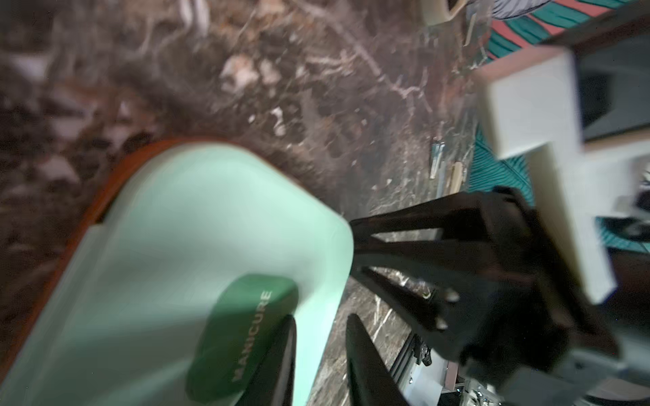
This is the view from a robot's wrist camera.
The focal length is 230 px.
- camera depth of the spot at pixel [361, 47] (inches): 6
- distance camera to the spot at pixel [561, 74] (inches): 3
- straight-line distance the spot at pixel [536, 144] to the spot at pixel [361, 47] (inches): 5
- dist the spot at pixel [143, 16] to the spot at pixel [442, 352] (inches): 7
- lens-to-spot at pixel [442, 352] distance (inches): 5
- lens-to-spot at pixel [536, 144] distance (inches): 3
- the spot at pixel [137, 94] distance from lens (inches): 3
